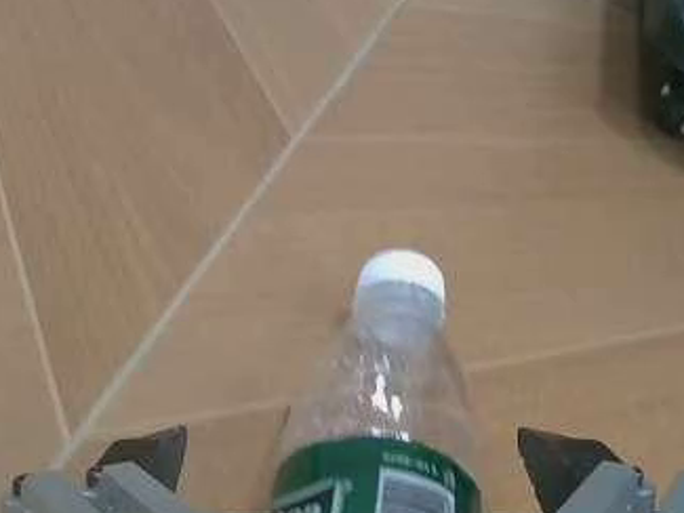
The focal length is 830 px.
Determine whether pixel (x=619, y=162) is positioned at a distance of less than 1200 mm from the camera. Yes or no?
Yes
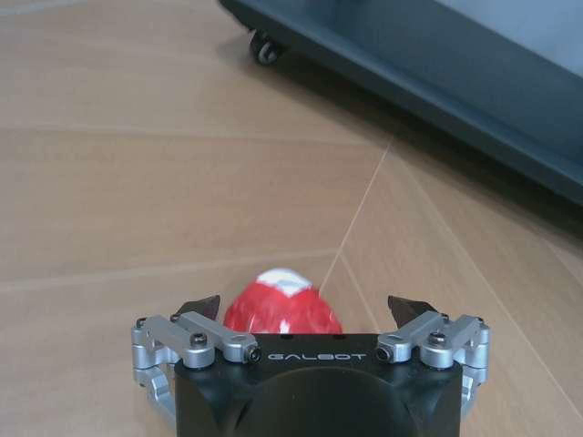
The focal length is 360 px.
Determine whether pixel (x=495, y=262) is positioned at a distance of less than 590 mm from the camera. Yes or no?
Yes
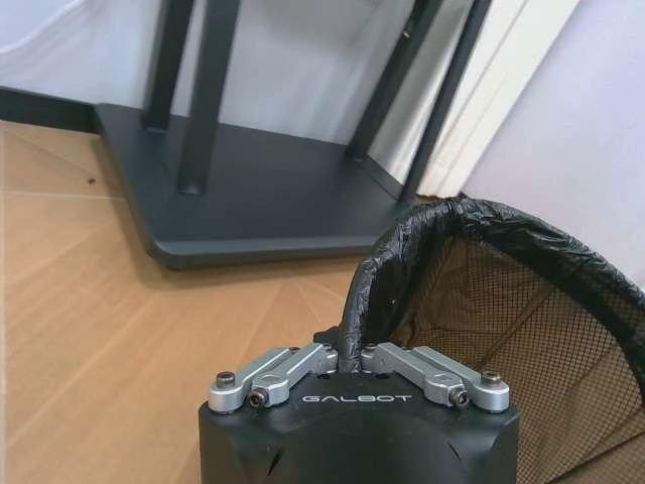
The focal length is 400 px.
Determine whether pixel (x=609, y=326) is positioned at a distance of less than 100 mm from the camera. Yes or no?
No
